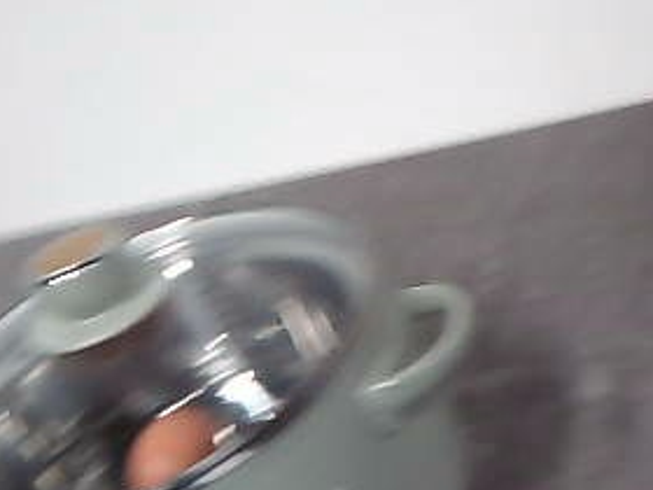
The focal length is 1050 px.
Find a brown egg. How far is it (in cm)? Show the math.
Position in the image: (173, 442)
Edge pixels: (125, 476), (213, 415)
Size in pixels = sqrt((213 - 125)^2 + (476 - 415)^2) = 107 px
True size: about 5.1 cm
Distance = focal length * true size / size in pixels = 1050 * 5.1 / 107 = 50.0 cm
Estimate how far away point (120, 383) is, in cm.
52.8
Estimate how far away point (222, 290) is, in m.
0.528
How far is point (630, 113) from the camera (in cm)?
77.9
